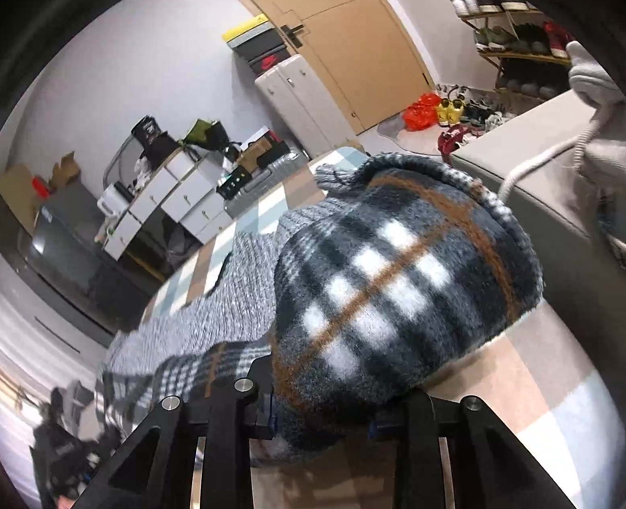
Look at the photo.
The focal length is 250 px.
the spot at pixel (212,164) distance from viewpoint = 136.0 cm.
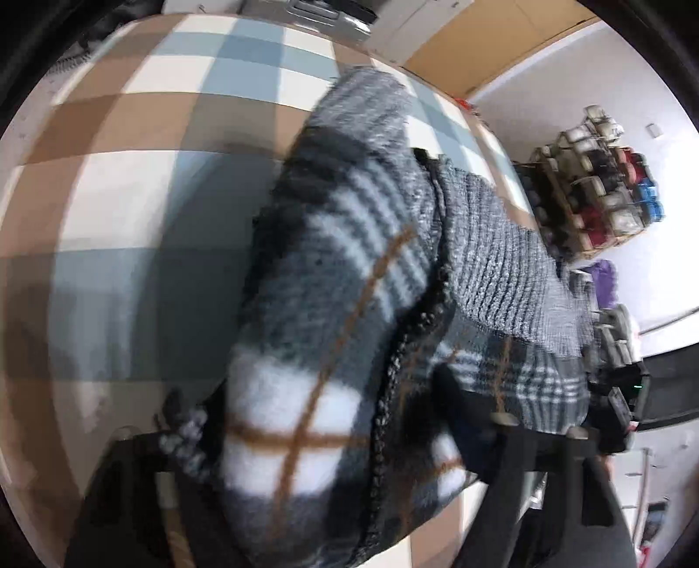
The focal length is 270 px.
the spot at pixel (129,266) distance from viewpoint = 10.0 cm.
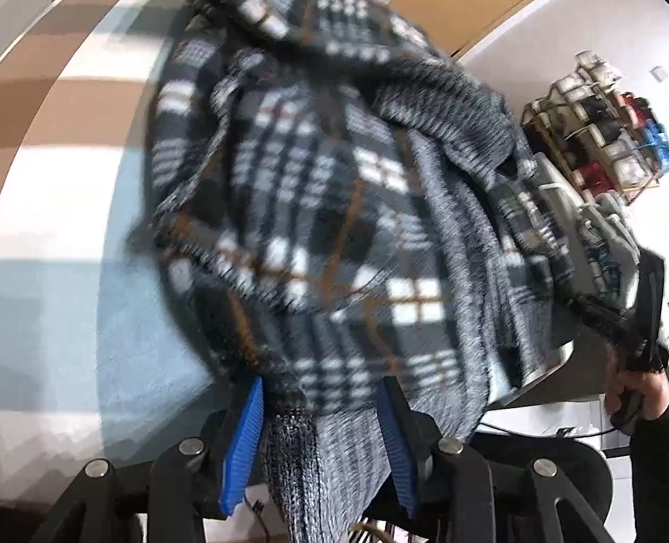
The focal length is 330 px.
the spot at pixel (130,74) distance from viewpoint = 13.1 cm.
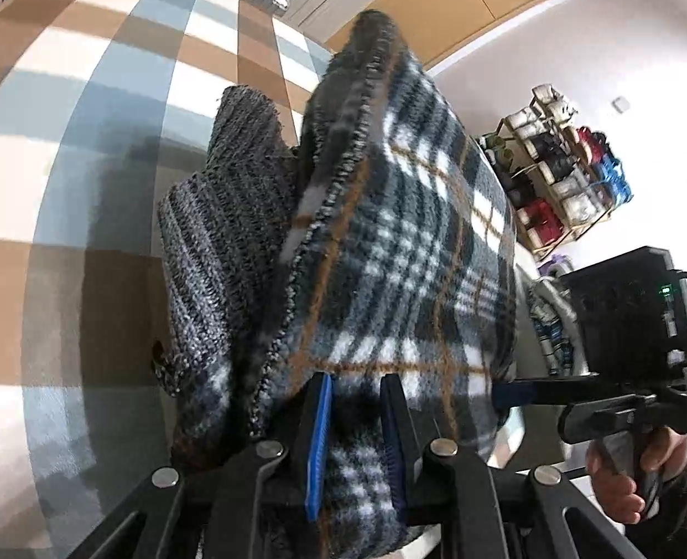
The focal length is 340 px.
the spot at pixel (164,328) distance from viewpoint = 14.6 cm.
